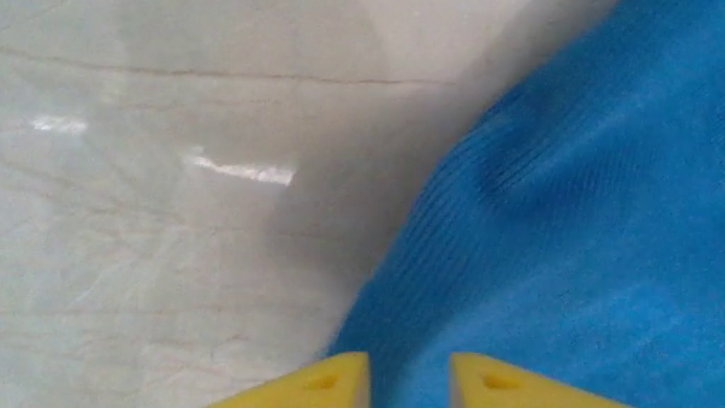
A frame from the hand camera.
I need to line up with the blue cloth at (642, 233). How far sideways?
About 0.061m to the right.
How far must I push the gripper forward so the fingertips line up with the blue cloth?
Still 0.055m.
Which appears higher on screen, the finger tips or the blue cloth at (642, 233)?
The blue cloth at (642, 233) is higher in the image.
